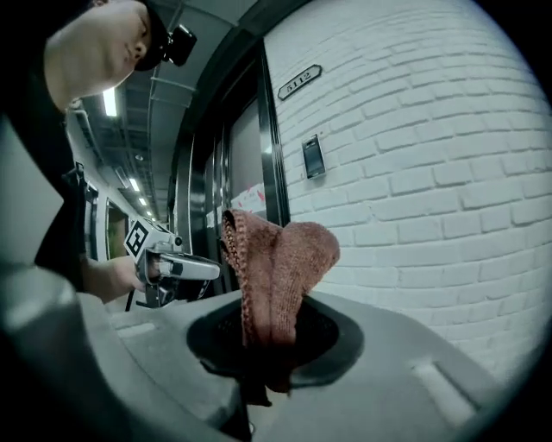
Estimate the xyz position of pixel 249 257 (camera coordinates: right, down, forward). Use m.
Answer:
(-0.015, 0.021, 0.072)

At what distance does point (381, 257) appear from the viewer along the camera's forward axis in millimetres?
300

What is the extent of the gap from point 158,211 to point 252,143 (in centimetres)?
592.7

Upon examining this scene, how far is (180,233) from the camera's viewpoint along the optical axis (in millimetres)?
2086

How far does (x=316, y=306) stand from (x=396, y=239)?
0.363 m

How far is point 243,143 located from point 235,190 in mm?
489

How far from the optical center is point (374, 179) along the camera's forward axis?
12.21 inches

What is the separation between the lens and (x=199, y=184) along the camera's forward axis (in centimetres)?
223.5

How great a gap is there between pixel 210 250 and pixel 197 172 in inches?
60.58

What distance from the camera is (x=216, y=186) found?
147.0cm

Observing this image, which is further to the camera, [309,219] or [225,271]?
[225,271]

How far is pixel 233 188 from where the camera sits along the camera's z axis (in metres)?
1.328

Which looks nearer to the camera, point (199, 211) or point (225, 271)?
point (225, 271)

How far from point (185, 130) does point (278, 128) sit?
292.2 cm

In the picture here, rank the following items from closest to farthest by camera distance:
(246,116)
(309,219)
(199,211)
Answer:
(309,219)
(246,116)
(199,211)

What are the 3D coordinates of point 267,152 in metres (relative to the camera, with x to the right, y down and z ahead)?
(-0.040, -0.314, 0.558)

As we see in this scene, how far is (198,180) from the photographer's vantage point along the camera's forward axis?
2.238 meters

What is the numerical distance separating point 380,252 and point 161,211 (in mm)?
6744

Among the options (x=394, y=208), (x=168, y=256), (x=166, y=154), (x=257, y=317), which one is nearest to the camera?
(x=257, y=317)

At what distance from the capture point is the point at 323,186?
0.424m

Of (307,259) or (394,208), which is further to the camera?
(394,208)

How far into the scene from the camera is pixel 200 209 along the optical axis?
2.181 m

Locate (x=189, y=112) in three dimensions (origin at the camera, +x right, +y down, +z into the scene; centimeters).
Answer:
(-160.5, -199.1, 171.7)
